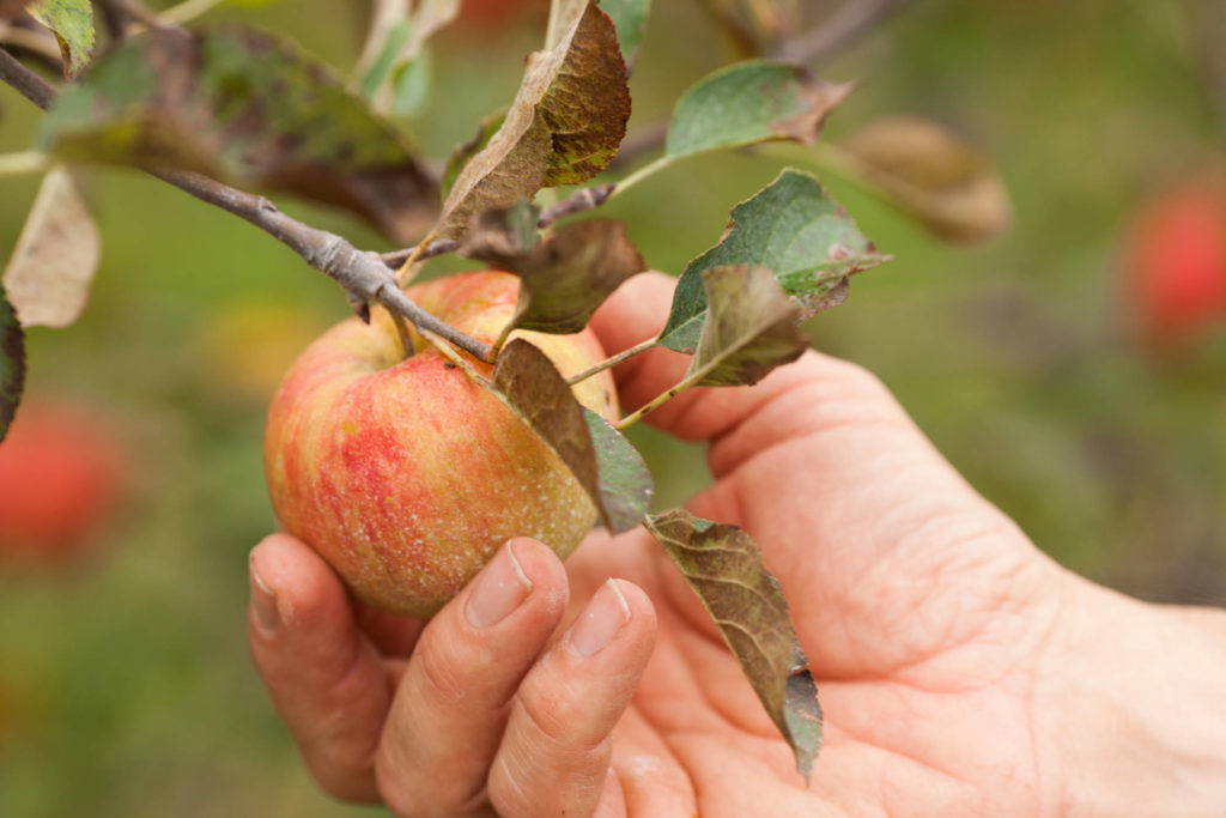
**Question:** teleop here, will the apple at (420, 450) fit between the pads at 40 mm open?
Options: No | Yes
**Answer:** No

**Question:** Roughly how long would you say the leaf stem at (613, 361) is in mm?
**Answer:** 17 mm.

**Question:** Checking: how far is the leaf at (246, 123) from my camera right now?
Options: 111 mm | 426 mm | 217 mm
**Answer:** 217 mm

